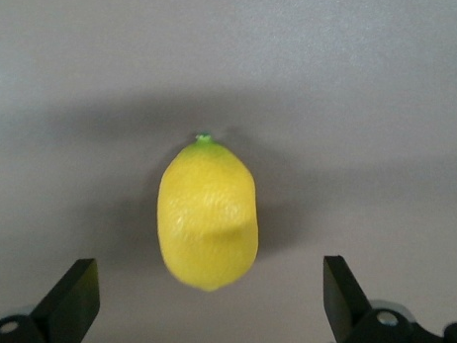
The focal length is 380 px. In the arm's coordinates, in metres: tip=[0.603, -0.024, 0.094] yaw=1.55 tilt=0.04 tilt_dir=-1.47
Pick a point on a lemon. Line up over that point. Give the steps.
Lemon: pixel (207, 198)
Spot straight below the gripper: (218, 226)
Error right in the image ≈ -0.005 m
Error up in the image ≈ 0.014 m
Image right, in the arm's axes = (cos(yaw), sin(yaw)) = (cos(1.55), sin(1.55)) = (0.021, 1.000)
Image up, in the arm's axes = (-sin(yaw), cos(yaw)) = (-1.000, 0.021)
Move = error right * image right + error up * image up = -0.005 * (0.021, 1.000) + 0.014 * (-1.000, 0.021) = (-0.014, -0.005) m
Goal = tip + move = (0.603, -0.024) + (-0.014, -0.005) = (0.589, -0.029) m
Distance to move = sqrt((-0.014)^2 + (-0.005)^2) = 0.015 m
Already lined up (within 0.02 m)? 0.015 < 0.02, so yes
